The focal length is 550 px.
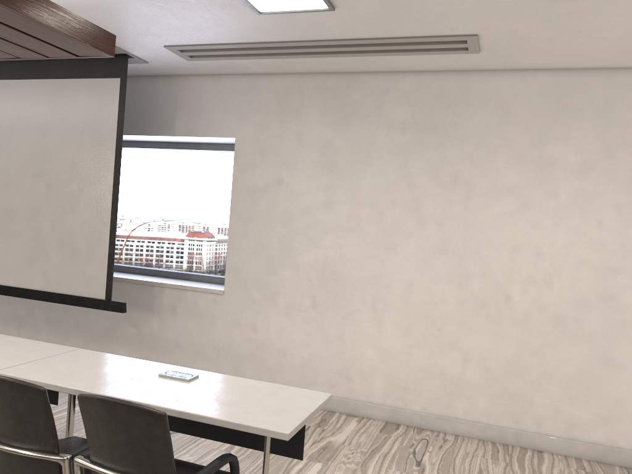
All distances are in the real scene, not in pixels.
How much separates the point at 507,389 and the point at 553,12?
9.01 feet

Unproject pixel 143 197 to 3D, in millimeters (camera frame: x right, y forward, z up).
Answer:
(-1857, 5891, 424)

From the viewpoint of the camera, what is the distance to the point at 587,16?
319 cm

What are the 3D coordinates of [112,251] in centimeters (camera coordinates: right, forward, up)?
(-177, 474, -12)

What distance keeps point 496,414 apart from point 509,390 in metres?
0.22

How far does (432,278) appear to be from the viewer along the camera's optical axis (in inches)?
177

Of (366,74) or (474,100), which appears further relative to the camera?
(366,74)

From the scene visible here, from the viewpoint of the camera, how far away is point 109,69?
476cm

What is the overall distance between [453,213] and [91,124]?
127 inches

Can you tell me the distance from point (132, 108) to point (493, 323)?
12.9 ft

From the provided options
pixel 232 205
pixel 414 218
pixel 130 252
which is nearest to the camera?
pixel 414 218

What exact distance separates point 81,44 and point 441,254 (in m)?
2.99

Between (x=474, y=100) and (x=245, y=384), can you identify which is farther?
(x=474, y=100)

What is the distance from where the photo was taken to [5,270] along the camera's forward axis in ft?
16.8

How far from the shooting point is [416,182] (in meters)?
4.54

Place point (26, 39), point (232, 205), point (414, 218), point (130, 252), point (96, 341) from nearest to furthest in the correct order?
point (26, 39) → point (414, 218) → point (232, 205) → point (96, 341) → point (130, 252)

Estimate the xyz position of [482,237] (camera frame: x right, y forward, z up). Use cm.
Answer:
(133, 436, -1)

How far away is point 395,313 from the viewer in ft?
15.0

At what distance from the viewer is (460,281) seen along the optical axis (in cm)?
442

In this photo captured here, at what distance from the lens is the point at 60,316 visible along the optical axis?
5.71 m

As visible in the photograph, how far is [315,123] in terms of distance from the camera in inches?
190

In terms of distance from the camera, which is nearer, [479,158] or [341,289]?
[479,158]

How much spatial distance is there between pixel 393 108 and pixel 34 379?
3334 mm
